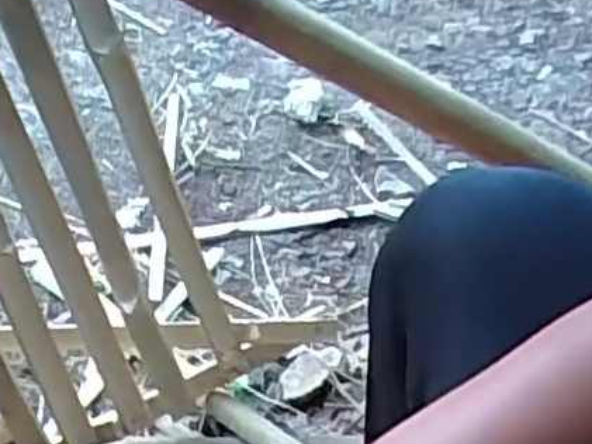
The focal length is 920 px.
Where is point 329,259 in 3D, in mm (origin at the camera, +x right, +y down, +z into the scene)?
(43, 49, 1228)

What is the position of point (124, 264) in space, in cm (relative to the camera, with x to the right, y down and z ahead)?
(-16.0, 4.0, 85.0)

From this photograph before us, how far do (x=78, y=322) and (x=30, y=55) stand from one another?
0.888 ft

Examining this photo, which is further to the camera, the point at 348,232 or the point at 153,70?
the point at 153,70

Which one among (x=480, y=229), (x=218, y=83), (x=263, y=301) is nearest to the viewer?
(x=480, y=229)

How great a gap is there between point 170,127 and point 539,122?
0.56m

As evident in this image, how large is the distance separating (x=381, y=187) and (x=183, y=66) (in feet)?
1.55

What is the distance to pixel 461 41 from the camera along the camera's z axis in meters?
1.64

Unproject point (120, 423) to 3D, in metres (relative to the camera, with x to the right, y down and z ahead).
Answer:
(-0.181, 0.209, 0.930)

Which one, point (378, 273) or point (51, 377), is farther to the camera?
point (51, 377)

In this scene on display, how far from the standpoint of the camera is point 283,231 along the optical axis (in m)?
1.26

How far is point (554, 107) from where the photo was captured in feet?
4.90

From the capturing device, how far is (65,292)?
85.9cm

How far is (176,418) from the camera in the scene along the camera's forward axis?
37.88 inches

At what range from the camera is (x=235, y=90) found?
60.27 inches

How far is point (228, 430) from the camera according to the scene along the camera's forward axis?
977mm

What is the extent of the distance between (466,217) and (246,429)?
19.84 inches

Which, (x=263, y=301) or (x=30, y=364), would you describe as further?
(x=263, y=301)

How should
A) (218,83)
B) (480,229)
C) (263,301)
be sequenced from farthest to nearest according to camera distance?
(218,83) → (263,301) → (480,229)

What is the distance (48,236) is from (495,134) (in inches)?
17.77

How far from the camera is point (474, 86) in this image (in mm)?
1544

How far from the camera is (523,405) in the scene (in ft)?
1.17

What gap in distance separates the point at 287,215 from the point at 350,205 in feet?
0.30
